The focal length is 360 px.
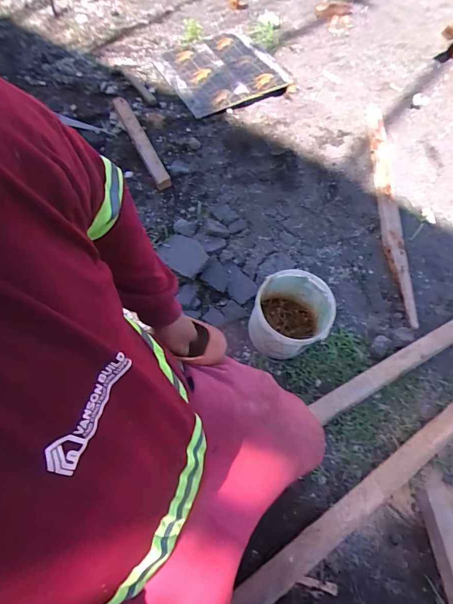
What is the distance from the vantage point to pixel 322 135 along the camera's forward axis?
4.220ft

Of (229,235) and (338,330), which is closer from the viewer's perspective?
(338,330)

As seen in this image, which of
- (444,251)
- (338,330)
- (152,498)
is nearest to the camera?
(152,498)

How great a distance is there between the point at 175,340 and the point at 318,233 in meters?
0.719

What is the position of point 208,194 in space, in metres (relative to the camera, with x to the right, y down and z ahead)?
(-0.057, -0.348, 1.175)

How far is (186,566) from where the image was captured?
0.473m

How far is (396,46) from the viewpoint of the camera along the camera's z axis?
156.7 cm

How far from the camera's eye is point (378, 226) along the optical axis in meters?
1.113

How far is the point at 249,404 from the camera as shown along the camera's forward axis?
607 millimetres

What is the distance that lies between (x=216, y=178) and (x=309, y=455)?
884 mm

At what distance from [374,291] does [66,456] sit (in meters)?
0.976

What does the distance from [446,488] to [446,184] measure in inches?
36.52

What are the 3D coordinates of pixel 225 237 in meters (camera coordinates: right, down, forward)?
(-0.002, -0.192, 1.088)

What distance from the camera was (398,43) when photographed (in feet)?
5.143

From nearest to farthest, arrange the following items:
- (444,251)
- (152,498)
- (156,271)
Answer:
(152,498) < (156,271) < (444,251)

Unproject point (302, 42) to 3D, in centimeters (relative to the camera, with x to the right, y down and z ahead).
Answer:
(32.1, -109.8, 153.8)

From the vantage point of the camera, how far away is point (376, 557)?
743mm

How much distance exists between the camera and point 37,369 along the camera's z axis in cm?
18.4

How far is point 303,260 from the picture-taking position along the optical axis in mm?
1062

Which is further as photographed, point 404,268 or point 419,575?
point 404,268

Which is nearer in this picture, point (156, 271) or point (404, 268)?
point (156, 271)

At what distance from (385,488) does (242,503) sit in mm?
362

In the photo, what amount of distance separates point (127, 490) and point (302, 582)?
635 mm
